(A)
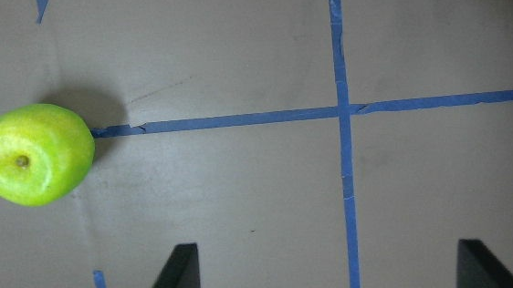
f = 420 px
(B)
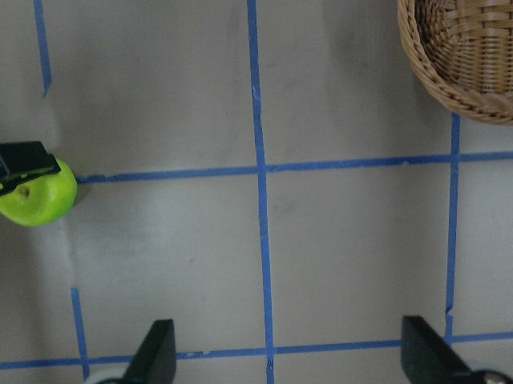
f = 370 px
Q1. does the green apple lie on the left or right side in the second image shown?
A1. Left.

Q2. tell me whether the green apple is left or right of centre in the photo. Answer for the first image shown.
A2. Left.

